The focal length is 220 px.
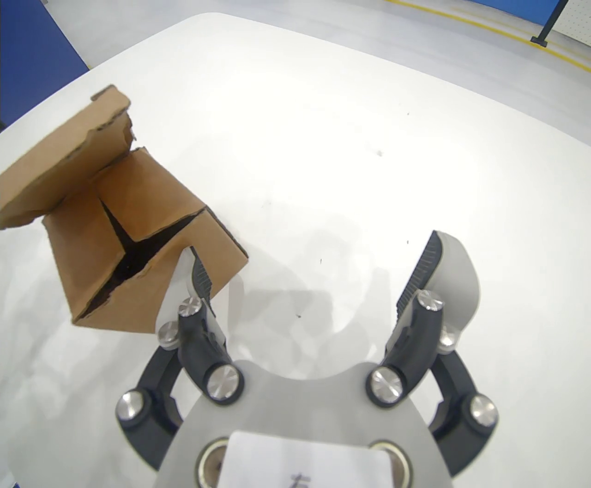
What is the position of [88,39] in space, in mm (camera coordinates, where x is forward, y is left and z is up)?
(2103, 2480, 2203)

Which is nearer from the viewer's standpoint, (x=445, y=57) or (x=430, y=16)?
(x=445, y=57)

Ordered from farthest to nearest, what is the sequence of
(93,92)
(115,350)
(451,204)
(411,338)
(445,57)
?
(445,57)
(93,92)
(451,204)
(115,350)
(411,338)

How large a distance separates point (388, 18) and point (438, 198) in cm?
271.9

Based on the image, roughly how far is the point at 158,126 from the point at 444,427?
37.0cm

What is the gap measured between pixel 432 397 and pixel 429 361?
4.64 inches

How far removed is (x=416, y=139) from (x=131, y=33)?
3361 millimetres

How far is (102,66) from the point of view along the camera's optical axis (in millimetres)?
352

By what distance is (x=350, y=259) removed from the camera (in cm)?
19.0

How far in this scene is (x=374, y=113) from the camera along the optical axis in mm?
276

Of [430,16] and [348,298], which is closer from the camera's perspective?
[348,298]

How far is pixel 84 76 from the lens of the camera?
0.34 m

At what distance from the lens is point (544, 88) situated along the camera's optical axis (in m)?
1.44

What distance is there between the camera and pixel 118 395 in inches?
5.67

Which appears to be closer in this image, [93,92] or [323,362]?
[323,362]

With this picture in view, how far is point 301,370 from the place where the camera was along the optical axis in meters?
0.15

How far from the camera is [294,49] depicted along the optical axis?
35.3cm

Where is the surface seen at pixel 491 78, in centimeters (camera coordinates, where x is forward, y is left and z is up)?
(149.0, -129.0, 111.0)

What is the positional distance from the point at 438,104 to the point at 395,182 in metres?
0.15

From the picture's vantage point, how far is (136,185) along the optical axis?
118 mm

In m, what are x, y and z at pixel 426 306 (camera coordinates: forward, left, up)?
(0.074, -0.040, -0.024)

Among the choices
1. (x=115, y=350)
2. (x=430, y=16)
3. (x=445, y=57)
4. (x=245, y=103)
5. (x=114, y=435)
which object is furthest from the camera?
(x=430, y=16)

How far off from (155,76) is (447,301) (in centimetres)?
47.3
